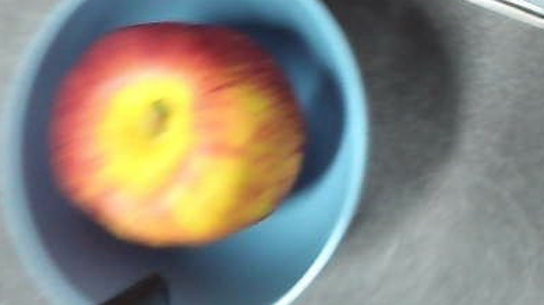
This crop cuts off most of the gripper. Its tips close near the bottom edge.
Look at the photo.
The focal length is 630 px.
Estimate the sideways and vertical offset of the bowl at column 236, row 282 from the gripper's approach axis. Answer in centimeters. 4.1cm left, then 4.5cm down.
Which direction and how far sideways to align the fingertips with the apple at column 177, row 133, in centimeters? 5.3cm left.
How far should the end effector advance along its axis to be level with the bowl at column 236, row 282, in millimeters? ~70mm.
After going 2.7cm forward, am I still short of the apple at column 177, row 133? Yes.
